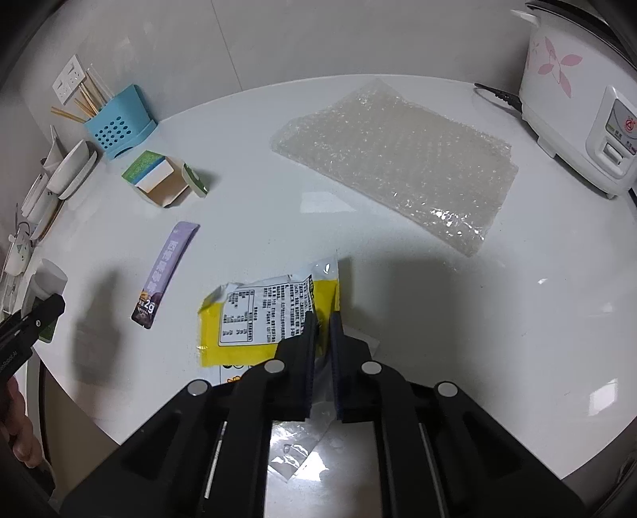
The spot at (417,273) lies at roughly 15.1 cm from the camera.
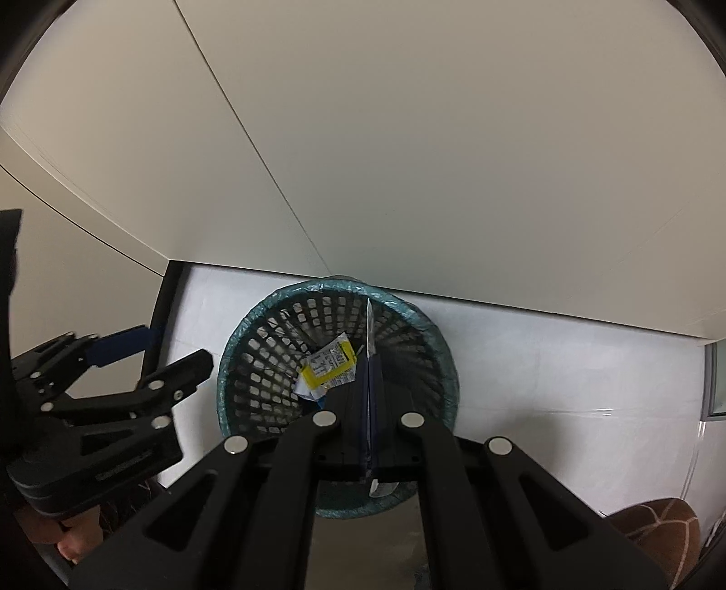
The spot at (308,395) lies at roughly 44.4 cm from the camera.
